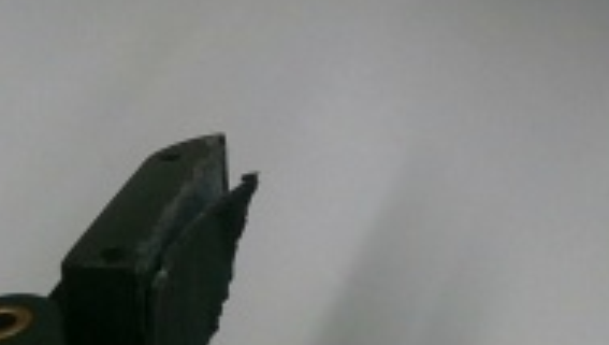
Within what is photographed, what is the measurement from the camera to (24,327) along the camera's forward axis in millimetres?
70

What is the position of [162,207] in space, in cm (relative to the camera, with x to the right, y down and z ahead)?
(-1.6, 0.4, 8.2)

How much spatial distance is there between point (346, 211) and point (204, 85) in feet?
0.205

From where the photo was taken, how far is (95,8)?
0.241m

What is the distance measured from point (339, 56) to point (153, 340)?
0.174 meters

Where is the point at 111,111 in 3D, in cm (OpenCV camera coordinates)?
(-5.9, -1.9, 22.0)

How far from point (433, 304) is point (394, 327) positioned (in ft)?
0.042

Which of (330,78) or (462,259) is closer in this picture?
(462,259)

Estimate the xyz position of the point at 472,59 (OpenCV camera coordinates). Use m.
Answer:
(0.058, -0.039, 0.237)

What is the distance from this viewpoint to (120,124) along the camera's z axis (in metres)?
0.218

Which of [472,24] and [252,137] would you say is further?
[472,24]

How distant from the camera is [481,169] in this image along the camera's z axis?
21.5cm

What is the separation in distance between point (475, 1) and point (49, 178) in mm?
156

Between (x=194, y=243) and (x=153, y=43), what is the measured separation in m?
0.164

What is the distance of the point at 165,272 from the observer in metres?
0.074

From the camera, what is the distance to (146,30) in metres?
0.237

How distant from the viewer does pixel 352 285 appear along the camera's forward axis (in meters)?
0.194

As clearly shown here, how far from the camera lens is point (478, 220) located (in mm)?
206

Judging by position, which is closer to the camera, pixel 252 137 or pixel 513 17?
pixel 252 137

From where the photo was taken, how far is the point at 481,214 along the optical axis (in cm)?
20.7
